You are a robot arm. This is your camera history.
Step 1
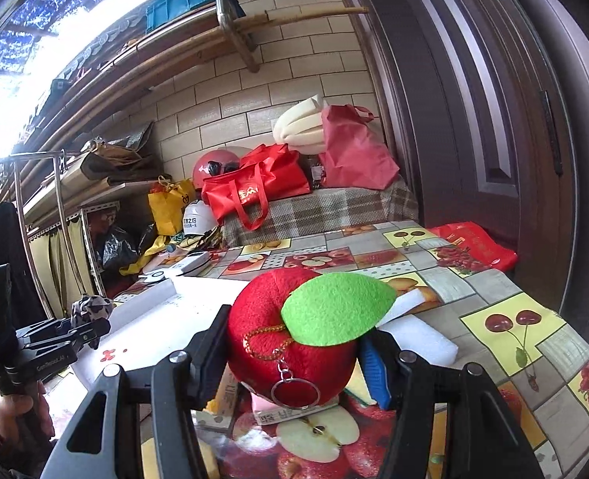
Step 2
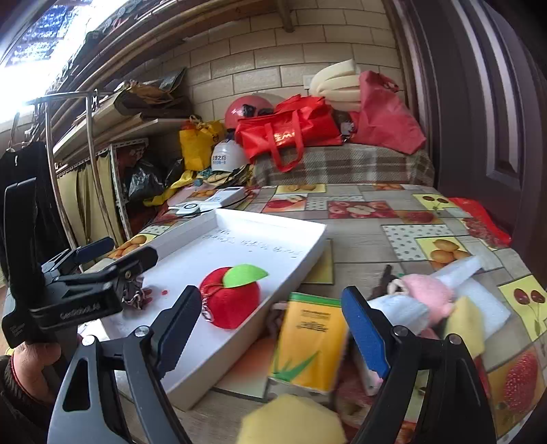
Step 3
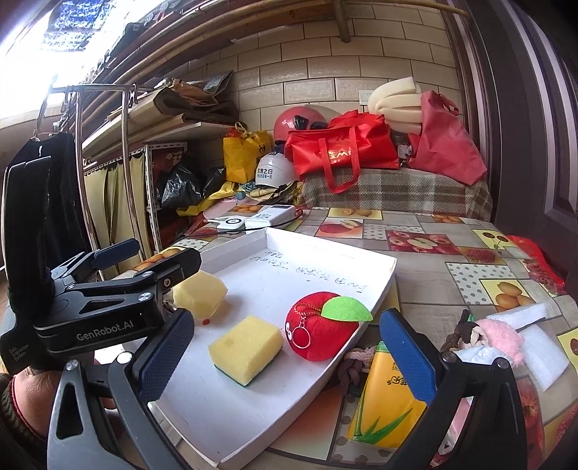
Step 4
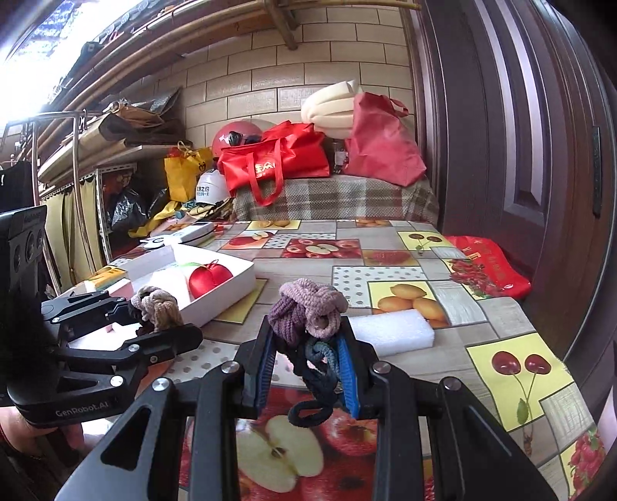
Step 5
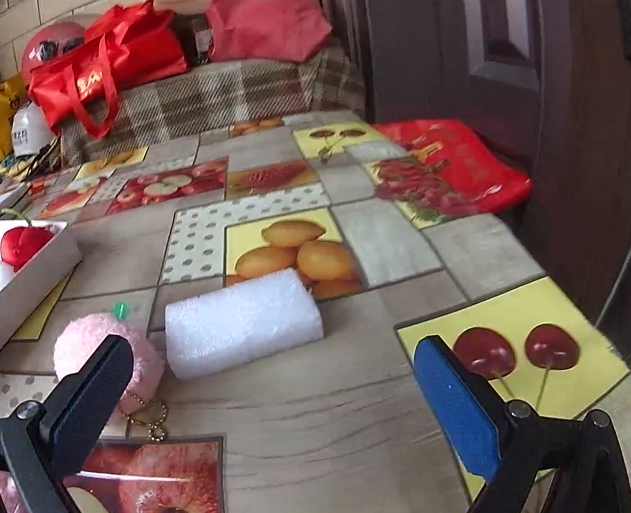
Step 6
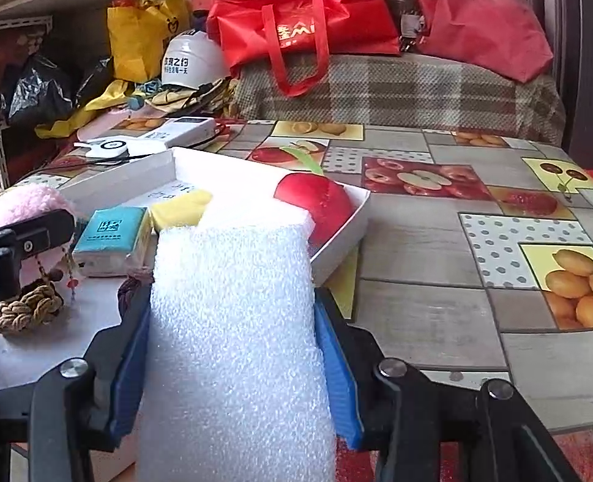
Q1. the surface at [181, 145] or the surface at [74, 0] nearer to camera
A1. The surface at [181, 145], by the look of it.

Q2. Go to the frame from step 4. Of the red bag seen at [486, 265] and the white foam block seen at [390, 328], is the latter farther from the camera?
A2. nope

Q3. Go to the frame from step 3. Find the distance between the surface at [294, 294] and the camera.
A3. Close to 29 centimetres.

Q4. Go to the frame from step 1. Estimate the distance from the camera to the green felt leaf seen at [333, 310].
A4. The depth is 9 centimetres.

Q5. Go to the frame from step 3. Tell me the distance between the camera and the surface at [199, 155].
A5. Looks like 120 centimetres.

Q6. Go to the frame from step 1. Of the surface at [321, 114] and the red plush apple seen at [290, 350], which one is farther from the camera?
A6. The surface at [321, 114] is more distant.

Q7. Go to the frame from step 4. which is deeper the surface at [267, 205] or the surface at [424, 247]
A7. I think the surface at [267, 205].

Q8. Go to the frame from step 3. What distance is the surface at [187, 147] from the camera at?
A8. Approximately 112 centimetres.

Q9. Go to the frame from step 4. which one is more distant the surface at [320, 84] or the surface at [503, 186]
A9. Probably the surface at [320, 84].

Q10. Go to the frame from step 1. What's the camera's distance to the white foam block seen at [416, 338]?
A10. 21 centimetres.

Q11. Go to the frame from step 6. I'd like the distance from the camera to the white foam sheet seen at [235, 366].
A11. Estimated at 10 centimetres.

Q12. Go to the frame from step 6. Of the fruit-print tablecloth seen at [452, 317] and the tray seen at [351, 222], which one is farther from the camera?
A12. The tray is further away.

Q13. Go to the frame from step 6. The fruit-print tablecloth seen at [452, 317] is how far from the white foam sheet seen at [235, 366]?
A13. They're about 20 centimetres apart.

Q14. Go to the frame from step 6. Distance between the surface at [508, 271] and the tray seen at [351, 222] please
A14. Approximately 15 centimetres.

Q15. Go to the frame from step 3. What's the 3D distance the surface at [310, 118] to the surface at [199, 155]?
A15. Just about 73 centimetres.

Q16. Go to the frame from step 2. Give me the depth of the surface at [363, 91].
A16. About 60 centimetres from the camera.

